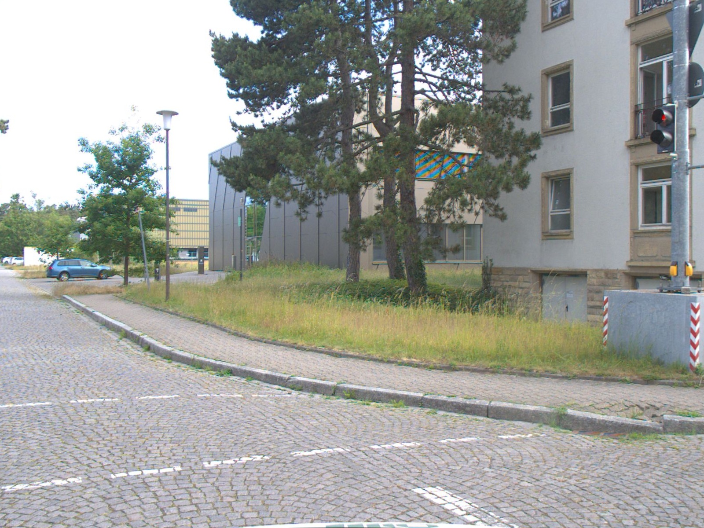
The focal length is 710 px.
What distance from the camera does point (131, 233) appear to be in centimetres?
2970

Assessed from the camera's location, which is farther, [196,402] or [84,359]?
[84,359]

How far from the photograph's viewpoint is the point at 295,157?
21.2m

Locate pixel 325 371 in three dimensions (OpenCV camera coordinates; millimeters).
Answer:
(-369, 1436, 9973)

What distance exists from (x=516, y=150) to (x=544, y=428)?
15.6 m

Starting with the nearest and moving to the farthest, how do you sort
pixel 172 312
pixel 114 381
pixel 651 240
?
pixel 114 381, pixel 172 312, pixel 651 240

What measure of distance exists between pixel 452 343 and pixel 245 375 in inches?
123

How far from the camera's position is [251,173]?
23.0 m

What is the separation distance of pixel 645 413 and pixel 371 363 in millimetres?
4076

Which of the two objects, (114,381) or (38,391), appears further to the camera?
(114,381)

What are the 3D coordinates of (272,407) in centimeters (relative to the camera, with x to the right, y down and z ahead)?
(-88, 151, 785)

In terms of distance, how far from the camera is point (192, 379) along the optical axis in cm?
953

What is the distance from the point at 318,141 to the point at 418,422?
66.7 ft

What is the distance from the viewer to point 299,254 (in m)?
44.9

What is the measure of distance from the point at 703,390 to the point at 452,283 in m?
22.5

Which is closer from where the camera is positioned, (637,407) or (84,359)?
(637,407)

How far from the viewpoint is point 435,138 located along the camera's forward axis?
2061cm

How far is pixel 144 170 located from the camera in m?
31.0

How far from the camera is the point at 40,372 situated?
968cm

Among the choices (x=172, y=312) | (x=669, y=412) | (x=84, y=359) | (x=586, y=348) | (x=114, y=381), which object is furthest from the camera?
(x=172, y=312)

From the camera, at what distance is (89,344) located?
520 inches

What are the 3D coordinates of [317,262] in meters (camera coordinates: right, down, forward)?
(-2.05, -0.12, 42.38)

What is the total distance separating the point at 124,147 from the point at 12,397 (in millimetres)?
24606
